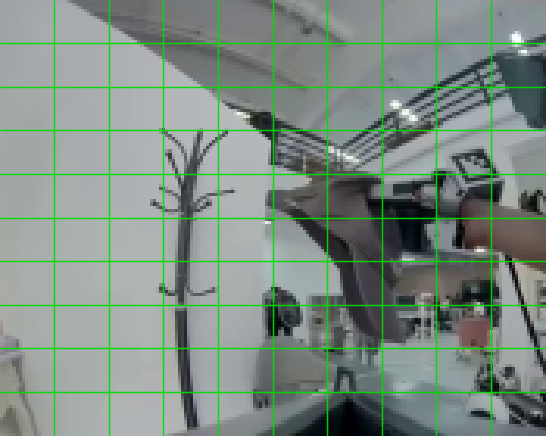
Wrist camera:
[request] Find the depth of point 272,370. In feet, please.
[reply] 3.2
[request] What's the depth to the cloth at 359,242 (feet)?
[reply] 0.9
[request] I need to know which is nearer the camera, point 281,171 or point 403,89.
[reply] point 281,171
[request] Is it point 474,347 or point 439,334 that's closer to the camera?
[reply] point 474,347
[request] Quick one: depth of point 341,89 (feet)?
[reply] 14.8
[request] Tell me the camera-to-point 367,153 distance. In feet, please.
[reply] 12.1
